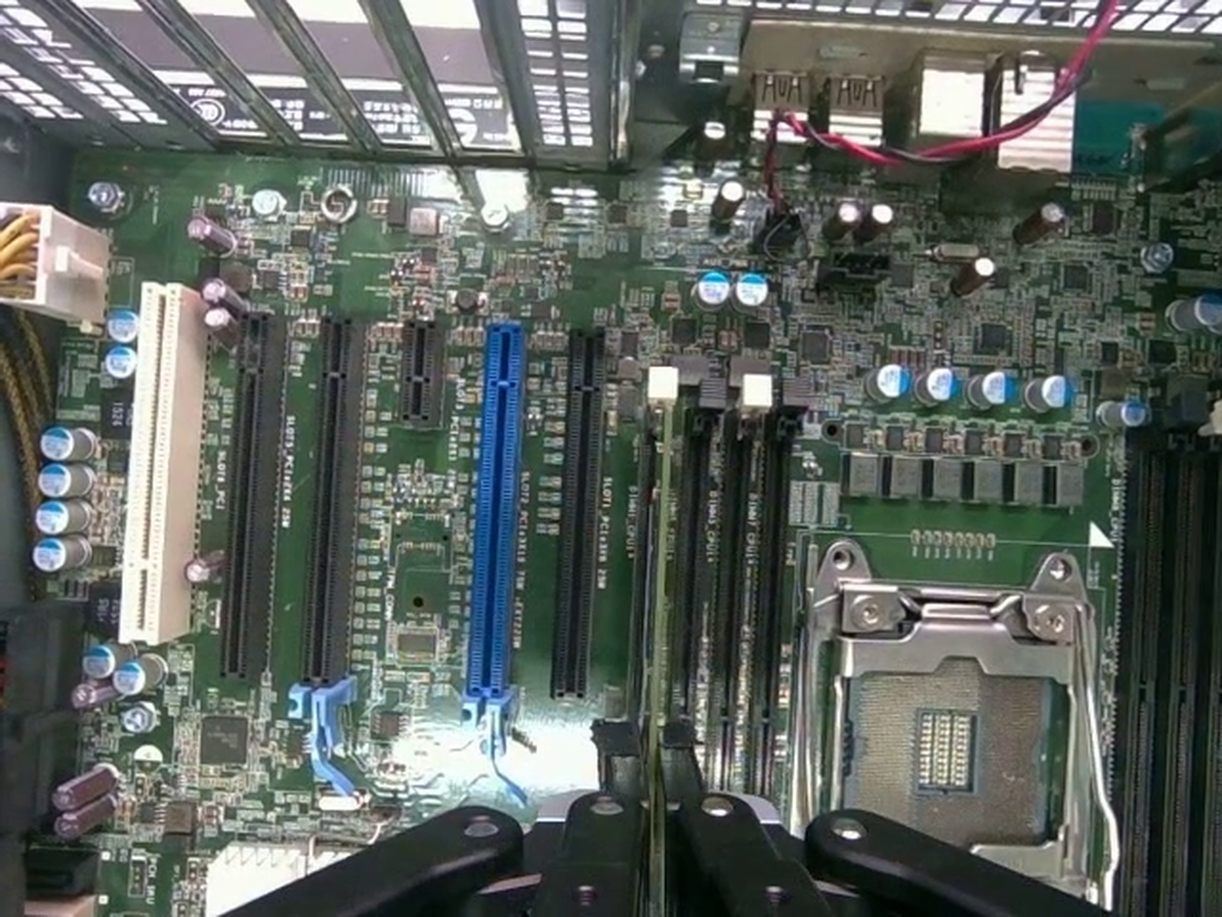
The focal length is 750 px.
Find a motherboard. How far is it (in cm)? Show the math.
Position in the image: (421, 251)
Edge pixels: (83, 533), (1118, 556)
Size in the image = √((1118 - 83)² + (556 - 533)²) = 1035 px
Actual size ≈ 26.3 cm
Distance from the camera = focal length × actual size / size in the image = 750 × 26.3 / 1035 = 19.1 cm
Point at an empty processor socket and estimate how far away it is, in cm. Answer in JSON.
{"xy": [955, 717], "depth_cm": 18.7}
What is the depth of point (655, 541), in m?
0.186
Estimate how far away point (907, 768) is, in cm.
18.7
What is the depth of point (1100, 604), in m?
0.191
